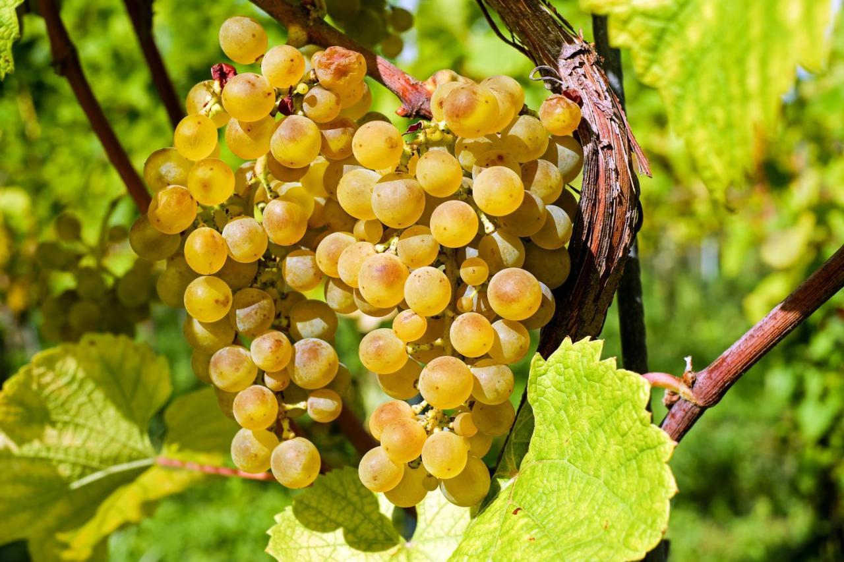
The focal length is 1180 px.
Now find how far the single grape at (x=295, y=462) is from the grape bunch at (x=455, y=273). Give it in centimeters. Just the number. 7.3
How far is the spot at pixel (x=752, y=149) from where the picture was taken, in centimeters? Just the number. 24.3
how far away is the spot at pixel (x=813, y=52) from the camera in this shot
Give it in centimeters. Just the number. 23.5
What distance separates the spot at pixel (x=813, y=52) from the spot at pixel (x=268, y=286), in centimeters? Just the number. 17.8
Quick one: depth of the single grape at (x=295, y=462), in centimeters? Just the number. 34.3
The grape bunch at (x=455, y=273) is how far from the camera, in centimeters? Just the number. 33.0
